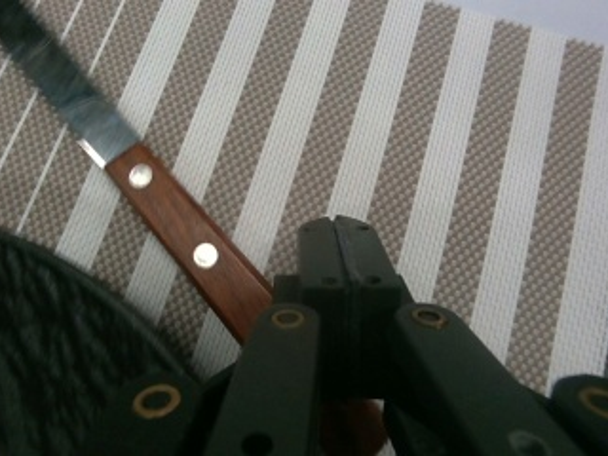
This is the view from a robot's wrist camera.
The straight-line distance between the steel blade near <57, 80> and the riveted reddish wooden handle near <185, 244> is 7.1 cm.
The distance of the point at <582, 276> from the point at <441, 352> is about 7.6 cm.
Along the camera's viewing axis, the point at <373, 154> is 11.9 cm out.
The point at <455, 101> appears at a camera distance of 12.3 cm.
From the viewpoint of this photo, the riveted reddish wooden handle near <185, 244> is 9.0 cm away.
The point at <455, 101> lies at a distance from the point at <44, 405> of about 13.2 cm.
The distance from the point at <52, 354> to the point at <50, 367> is 0.3 cm.
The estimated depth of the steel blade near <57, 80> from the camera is 11.8 cm.
